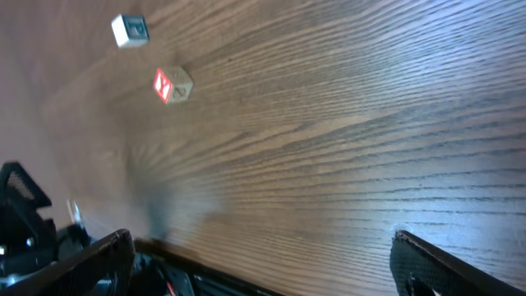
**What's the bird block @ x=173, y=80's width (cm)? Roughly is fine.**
Looks like 5 cm.

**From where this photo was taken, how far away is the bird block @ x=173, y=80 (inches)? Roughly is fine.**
Approximately 12 in.

